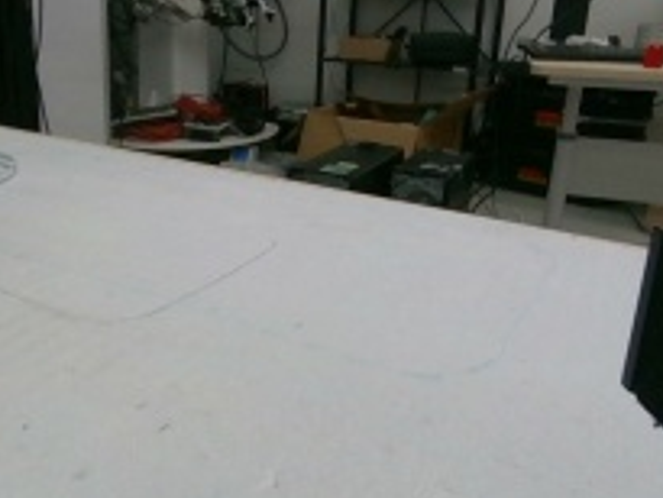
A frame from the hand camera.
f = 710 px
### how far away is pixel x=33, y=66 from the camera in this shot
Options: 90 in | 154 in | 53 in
53 in

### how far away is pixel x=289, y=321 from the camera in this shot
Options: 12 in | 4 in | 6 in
12 in

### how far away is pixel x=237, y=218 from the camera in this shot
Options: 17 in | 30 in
17 in

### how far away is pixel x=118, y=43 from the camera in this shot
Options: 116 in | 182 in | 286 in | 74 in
116 in

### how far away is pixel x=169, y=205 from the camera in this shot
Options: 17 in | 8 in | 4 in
17 in

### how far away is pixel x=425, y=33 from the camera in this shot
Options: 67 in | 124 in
124 in

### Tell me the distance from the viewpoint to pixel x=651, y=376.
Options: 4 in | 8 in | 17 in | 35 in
4 in

